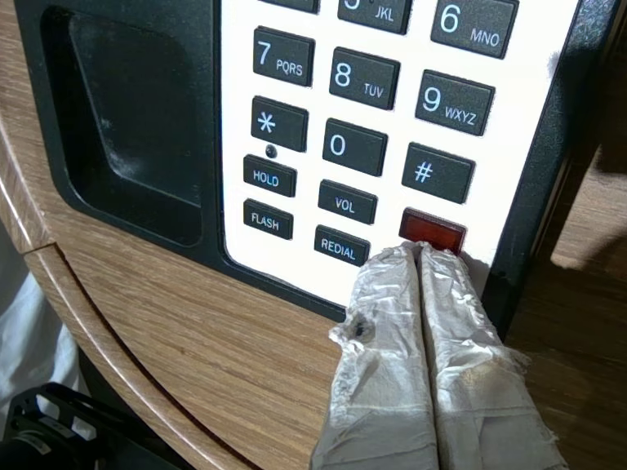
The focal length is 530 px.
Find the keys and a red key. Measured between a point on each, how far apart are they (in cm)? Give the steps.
Keys: pixel (354, 148), depth ~ 11.8 cm
Red key: pixel (432, 229), depth ~ 12.0 cm
Gap in the image plane ~ 2.5 cm
Depth gap = 12.0 - 11.8 = 0.2 cm
Straight-line distance = sqrt(gap in the image plane**2 + depth gap**2) = sqrt(2.5**2 + 0.2**2) = 2.5 cm
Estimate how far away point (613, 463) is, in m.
0.160
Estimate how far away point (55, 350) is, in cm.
63.1
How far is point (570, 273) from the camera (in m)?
0.144
